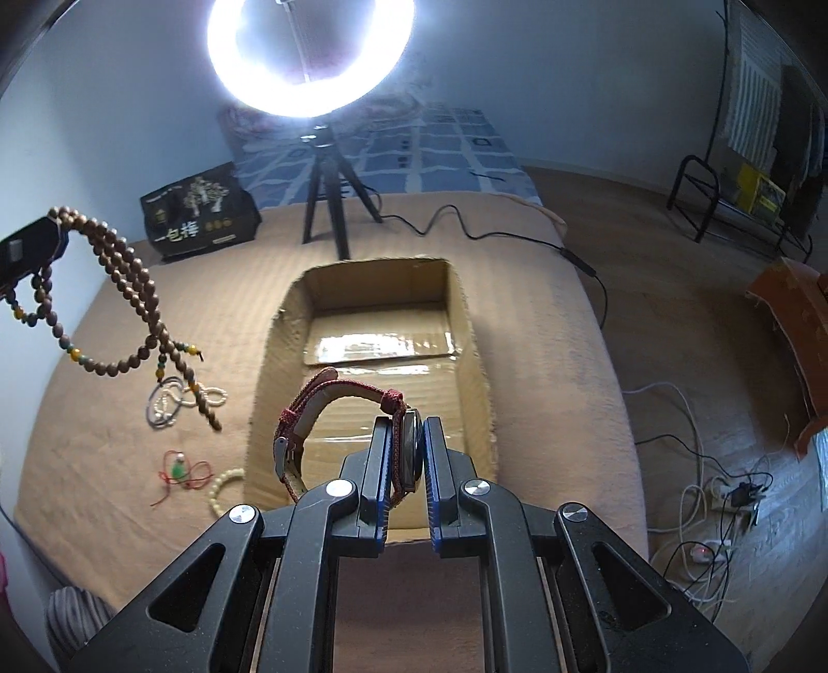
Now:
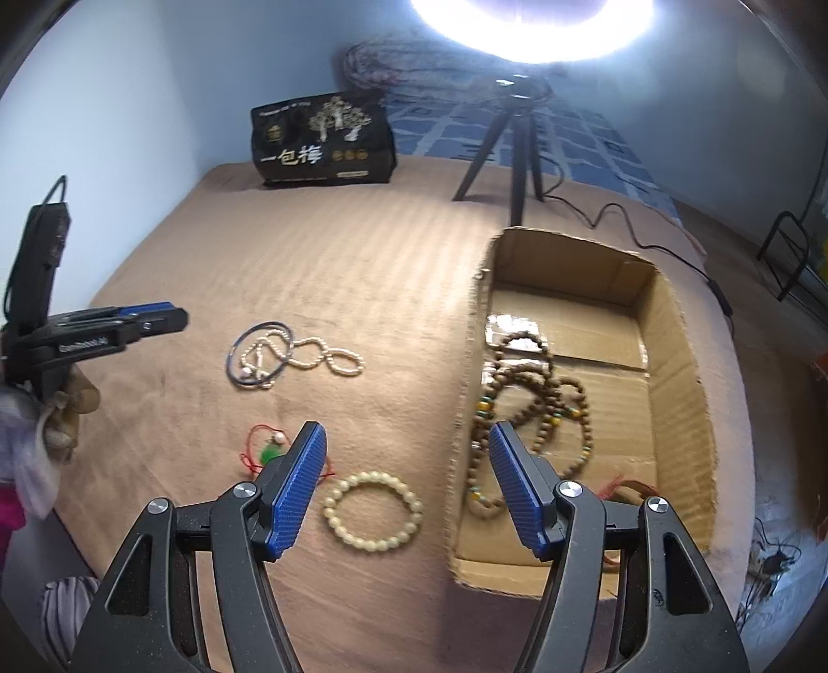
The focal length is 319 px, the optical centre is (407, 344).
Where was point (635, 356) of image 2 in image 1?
[443, 343]
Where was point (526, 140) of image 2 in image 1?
[336, 181]
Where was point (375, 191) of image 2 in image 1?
[243, 250]
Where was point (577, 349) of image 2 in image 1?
[386, 350]
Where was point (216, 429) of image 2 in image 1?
[145, 460]
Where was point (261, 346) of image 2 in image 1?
[165, 396]
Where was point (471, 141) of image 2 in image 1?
hidden
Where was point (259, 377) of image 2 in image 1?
[166, 418]
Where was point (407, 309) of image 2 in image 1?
[255, 348]
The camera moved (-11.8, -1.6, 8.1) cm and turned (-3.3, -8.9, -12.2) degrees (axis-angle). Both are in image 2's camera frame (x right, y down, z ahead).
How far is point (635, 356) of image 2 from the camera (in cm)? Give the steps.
Match in image 1: (443, 343)
Lens distortion: too large to triangulate
Depth ≈ 23.0 cm
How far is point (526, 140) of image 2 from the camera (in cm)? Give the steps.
Match in image 1: (336, 181)
Lens distortion: too large to triangulate
Depth ≈ 27.9 cm
